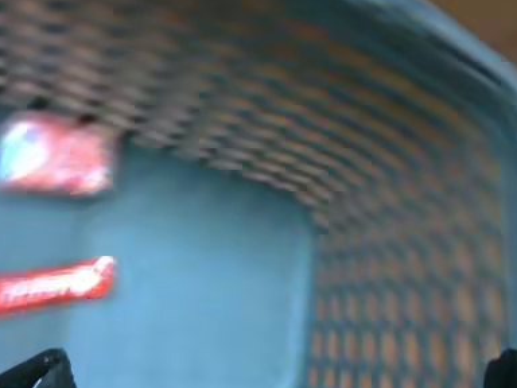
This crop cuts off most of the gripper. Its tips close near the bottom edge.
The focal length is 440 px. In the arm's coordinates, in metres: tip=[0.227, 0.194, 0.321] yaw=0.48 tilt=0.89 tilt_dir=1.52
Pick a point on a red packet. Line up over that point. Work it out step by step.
Red packet: at (57, 152)
Where the gripper would land: (78, 348)
Gap right in the image: about -0.038 m
Gap up in the image: about 0.145 m
Image right, in the arm's axes = (cos(yaw), sin(yaw)) = (cos(0.48), sin(0.48)) = (0.887, 0.462)
Image up, in the arm's axes = (-sin(yaw), cos(yaw)) = (-0.462, 0.887)
Move = gap right * image right + gap up * image up = -0.038 * (0.887, 0.462) + 0.145 * (-0.462, 0.887) = (-0.101, 0.111) m
Goal = tip + move = (0.227, 0.194) + (-0.101, 0.111) = (0.126, 0.305) m
Distance to move = sqrt((-0.101)^2 + 0.111^2) = 0.150 m
Lined up before moving (within 0.02 m)? 0.150 >= 0.02, so no
